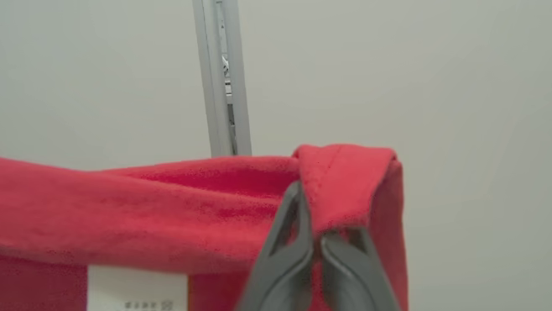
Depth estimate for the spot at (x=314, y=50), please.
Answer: It's roughly 69.8 cm from the lens.
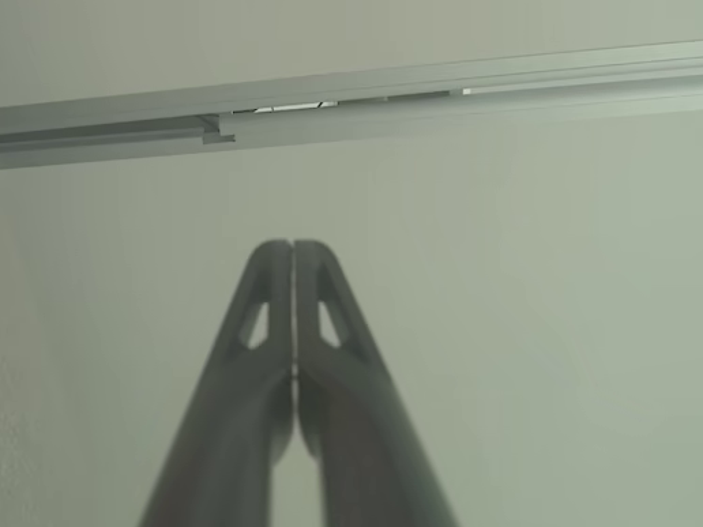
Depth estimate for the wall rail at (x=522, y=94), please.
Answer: It's roughly 73.1 cm from the lens.
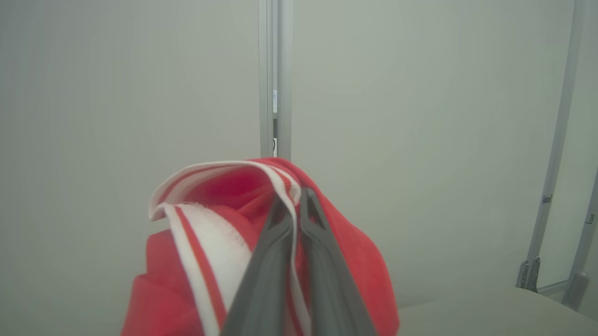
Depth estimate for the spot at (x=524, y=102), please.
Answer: It's roughly 72.8 cm from the lens.
